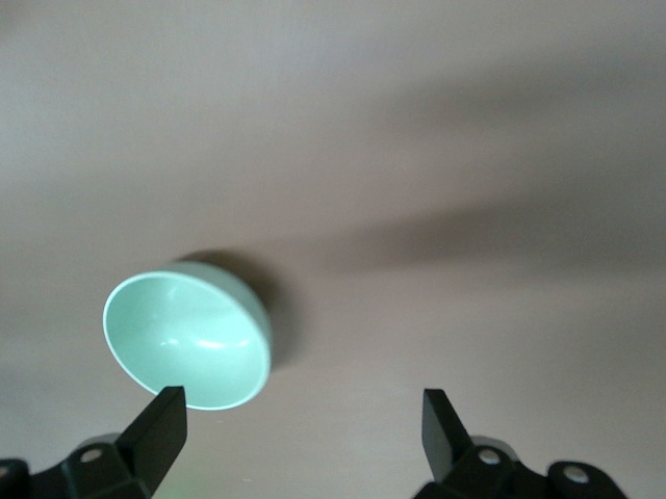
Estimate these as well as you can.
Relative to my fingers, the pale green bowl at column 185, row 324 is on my left.
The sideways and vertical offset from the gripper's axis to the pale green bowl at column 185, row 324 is 4.6 inches to the left and 1.0 inches down.
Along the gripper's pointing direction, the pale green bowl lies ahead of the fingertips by 7.2 inches.
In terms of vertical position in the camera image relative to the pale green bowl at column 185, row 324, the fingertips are further down.
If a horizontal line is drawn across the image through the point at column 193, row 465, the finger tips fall above it.
